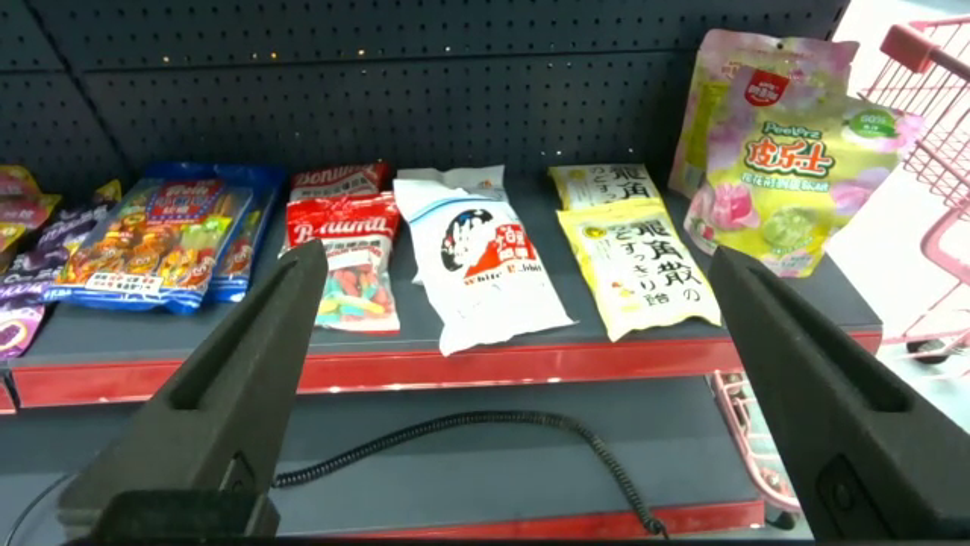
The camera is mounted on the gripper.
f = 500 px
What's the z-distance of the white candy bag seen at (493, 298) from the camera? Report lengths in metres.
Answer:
0.457 m
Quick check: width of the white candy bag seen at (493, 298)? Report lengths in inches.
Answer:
4.3 in
